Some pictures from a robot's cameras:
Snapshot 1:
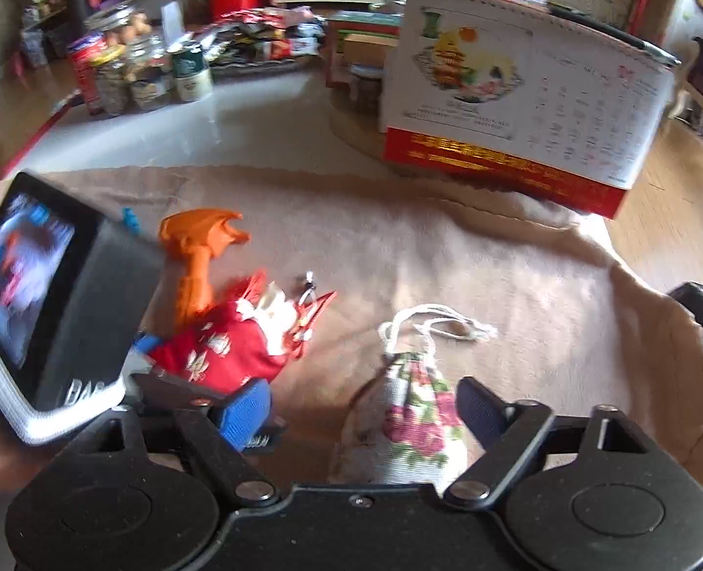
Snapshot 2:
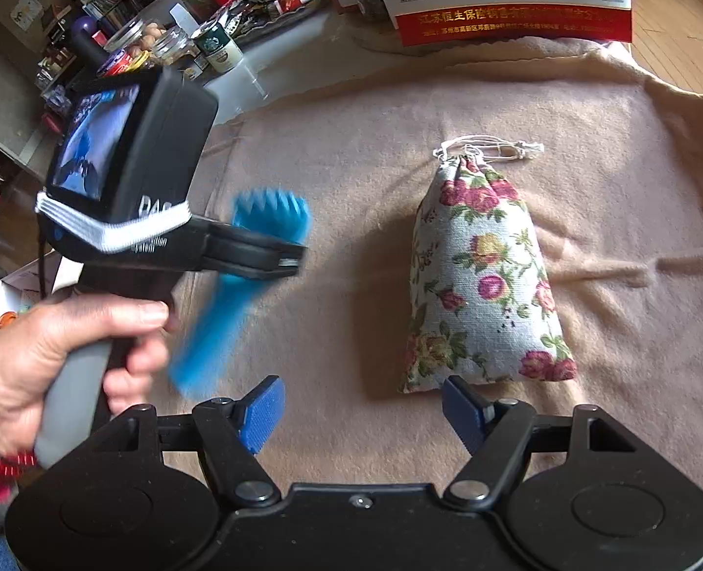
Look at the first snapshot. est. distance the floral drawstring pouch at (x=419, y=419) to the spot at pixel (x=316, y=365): 100 mm
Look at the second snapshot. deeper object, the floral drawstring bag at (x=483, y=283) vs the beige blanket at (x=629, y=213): the beige blanket
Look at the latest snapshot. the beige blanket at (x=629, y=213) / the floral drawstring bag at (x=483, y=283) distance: 147 mm
